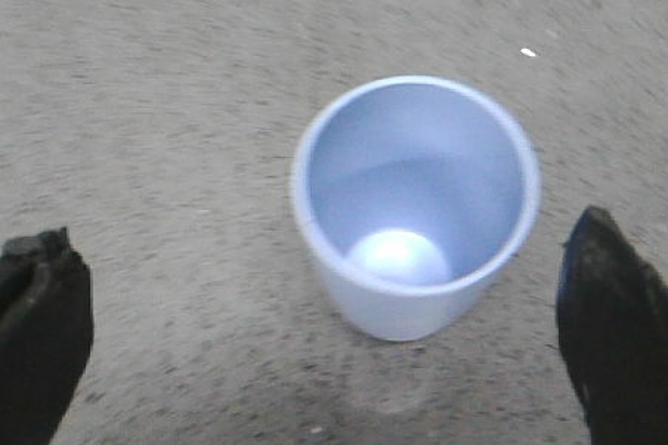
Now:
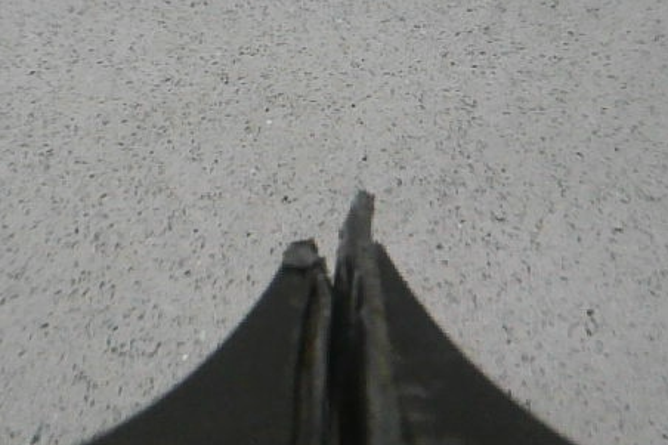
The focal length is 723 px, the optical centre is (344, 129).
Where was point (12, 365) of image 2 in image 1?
out of view
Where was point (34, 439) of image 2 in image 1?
out of view
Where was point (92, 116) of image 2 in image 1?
out of view
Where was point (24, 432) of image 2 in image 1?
out of view
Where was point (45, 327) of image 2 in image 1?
out of view
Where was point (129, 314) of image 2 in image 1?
out of view
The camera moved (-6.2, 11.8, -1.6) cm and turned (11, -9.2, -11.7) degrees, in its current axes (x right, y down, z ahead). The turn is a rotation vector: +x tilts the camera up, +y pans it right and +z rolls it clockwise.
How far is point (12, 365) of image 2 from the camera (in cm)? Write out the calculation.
In image 1: out of view, so can't triangulate
Depth ≈ 26.3 cm
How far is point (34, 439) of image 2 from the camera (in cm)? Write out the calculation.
In image 1: out of view, so can't triangulate
Depth ≈ 24.5 cm
